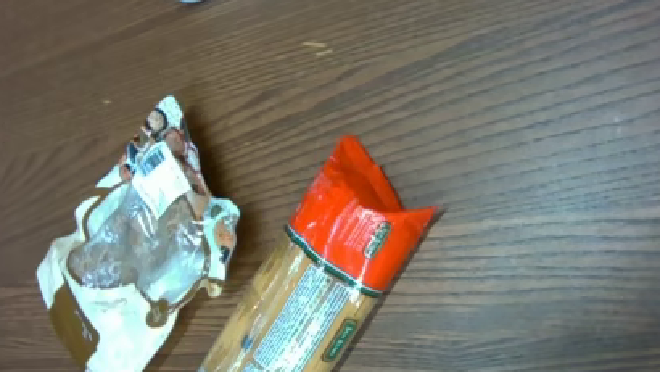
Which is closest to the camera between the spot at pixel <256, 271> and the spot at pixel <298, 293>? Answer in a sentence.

The spot at pixel <298, 293> is nearer the lens.

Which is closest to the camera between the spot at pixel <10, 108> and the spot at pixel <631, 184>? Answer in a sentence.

The spot at pixel <631, 184> is nearer the lens.

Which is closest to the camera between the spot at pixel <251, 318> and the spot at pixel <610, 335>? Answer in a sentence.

The spot at pixel <610, 335> is nearer the lens.

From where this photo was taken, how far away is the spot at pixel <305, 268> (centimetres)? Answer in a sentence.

The depth is 32.7 cm.

